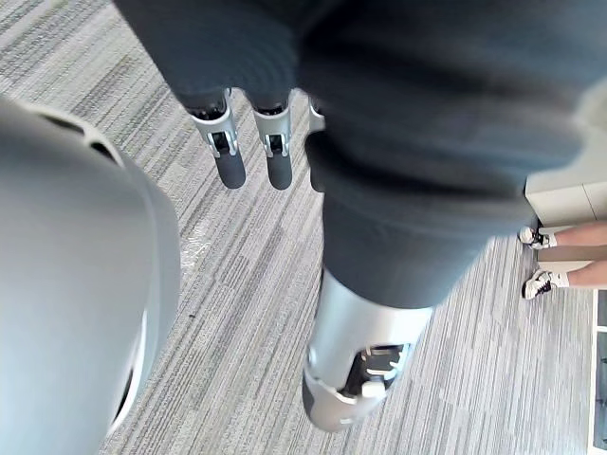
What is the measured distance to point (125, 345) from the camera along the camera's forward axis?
0.114 m

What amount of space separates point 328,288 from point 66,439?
0.328 ft

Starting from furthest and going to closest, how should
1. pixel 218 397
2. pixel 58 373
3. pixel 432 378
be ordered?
1. pixel 432 378
2. pixel 218 397
3. pixel 58 373

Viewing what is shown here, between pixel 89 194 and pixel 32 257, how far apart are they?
0.098 ft

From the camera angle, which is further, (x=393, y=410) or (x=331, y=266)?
(x=393, y=410)

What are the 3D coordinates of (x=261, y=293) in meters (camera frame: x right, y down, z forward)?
(-0.119, 0.137, 0.680)

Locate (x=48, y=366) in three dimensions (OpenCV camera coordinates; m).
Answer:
(-0.077, 0.038, 0.083)

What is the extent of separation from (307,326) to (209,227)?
0.365m

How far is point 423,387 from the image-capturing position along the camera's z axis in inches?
43.84

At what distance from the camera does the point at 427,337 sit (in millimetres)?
1142

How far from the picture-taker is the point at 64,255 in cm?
9.0

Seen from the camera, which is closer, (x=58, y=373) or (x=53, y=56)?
(x=58, y=373)

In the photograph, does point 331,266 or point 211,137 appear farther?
point 211,137

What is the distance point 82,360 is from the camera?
95 millimetres

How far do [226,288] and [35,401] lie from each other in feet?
1.845

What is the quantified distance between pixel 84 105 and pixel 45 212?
54.8 centimetres

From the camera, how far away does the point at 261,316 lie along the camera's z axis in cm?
68.1

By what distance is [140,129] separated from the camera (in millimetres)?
535

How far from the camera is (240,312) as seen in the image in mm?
647

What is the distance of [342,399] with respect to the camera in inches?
3.03

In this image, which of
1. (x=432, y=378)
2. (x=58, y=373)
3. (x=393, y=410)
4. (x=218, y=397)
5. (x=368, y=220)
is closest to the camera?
(x=368, y=220)

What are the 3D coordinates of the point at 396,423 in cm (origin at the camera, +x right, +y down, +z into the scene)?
(29.4, 64.9, 99.4)

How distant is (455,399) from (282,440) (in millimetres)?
932
